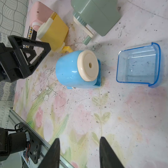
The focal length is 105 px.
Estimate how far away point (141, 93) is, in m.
0.170
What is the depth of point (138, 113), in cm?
17.1
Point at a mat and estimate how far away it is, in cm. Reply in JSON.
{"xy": [140, 121], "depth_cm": 16.6}
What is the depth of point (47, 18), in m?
0.345
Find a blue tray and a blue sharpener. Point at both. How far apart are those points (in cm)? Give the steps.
Blue tray: pixel (138, 66), depth ~ 17.8 cm
Blue sharpener: pixel (72, 70), depth ~ 16.9 cm
Offset across the image ~ 11.2 cm
Depth offset = 17.8 - 16.9 = 0.9 cm
Distance = sqrt(offset across the image**2 + depth offset**2) = sqrt(11.2**2 + 0.9**2) = 11.2 cm
